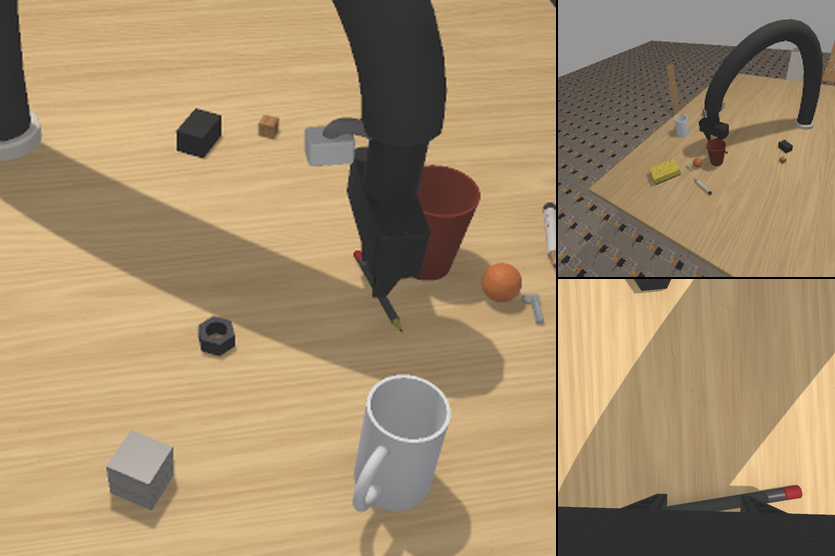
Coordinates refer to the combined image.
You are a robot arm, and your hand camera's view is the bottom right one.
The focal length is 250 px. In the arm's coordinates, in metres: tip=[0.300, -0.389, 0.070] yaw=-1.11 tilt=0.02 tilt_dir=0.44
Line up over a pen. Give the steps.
Pen: at (735, 499)
Spot straight below the gripper: (703, 487)
Gap right in the image ~ 0.022 m
Gap up in the image ~ -0.005 m
Image right, in the arm's axes = (cos(yaw), sin(yaw)) = (cos(-1.11), sin(-1.11)) = (0.445, -0.896)
Image up, in the arm's axes = (-sin(yaw), cos(yaw)) = (0.896, 0.445)
Move = gap right * image right + gap up * image up = 0.022 * (0.445, -0.896) + (-0.005) * (0.896, 0.445) = (0.005, -0.022) m
New position = tip + move = (0.300, -0.389) + (0.005, -0.022) = (0.305, -0.411) m
Length of the move = sqrt(0.005**2 + (-0.022)**2) = 0.023 m
Lined up to begin with (within 0.02 m)? 0.023 >= 0.02, so no
